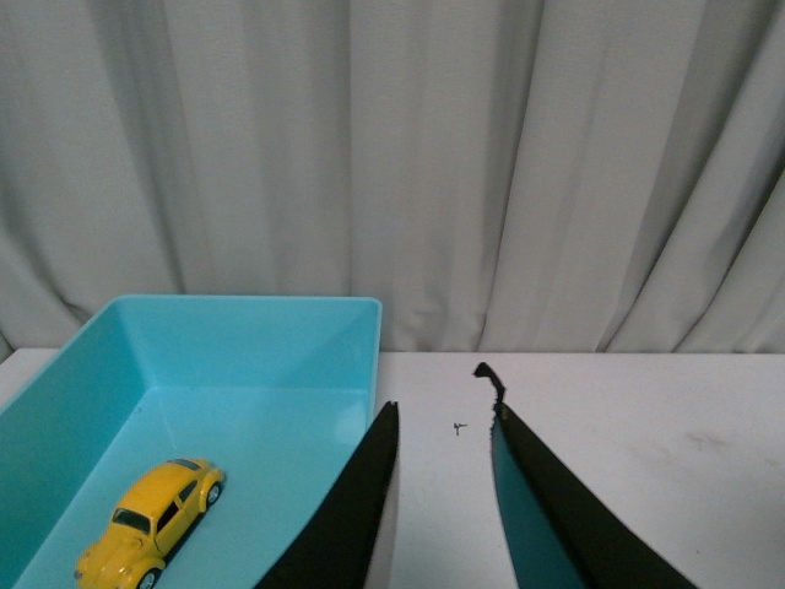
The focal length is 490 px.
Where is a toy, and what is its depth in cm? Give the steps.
Location: (169, 497)
Opposite edges: (118, 505), (174, 547)
Size in the image = sqrt((174 - 118)**2 + (547 - 505)**2) = 70 px
Actual size ~ 4.6 cm
Depth = focal length * actual size / size in the image = 490 * 4.6 / 70 = 32.2 cm
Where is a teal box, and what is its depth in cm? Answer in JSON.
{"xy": [258, 385], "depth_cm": 48.1}
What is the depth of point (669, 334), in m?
0.530
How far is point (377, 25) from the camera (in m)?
0.334
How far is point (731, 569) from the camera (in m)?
0.337
